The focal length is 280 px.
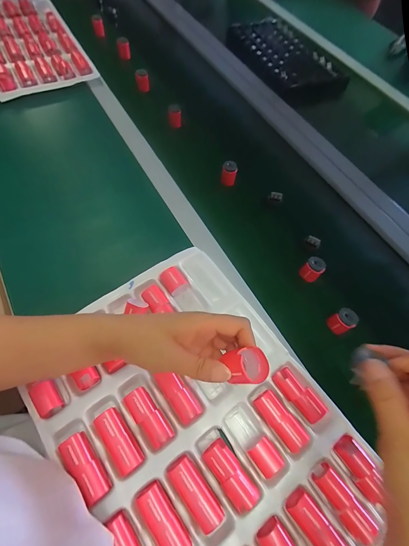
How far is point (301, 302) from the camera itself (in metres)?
0.96

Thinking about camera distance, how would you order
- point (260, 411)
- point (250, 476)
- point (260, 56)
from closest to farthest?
point (250, 476) → point (260, 411) → point (260, 56)

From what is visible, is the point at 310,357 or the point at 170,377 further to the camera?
the point at 310,357

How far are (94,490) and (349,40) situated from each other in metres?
1.77

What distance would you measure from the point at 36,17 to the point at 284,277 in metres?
1.04

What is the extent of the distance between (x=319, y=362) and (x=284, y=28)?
1.08 m

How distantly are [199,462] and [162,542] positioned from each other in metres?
0.08

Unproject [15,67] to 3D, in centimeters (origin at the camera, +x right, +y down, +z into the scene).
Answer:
(-45.6, -49.4, 67.2)

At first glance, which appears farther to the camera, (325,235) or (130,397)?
(325,235)

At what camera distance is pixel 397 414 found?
215mm

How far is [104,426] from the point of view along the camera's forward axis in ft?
1.09

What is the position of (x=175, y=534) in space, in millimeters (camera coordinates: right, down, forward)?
(-31, 274, 292)

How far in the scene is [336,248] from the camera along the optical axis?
88.4 centimetres

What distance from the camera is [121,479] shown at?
1.052ft

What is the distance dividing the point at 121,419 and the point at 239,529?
0.18 m

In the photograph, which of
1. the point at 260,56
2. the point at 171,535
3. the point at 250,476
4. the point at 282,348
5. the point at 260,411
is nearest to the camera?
the point at 171,535

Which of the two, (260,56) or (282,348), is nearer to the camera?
(282,348)

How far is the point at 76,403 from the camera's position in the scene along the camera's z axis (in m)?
0.35

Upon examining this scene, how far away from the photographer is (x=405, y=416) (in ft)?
0.70

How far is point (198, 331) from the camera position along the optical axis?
0.27 m

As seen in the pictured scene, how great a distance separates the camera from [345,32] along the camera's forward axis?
122.9 centimetres

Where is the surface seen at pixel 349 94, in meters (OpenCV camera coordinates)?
(0.412, -0.508, 0.794)

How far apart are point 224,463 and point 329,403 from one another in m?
0.17
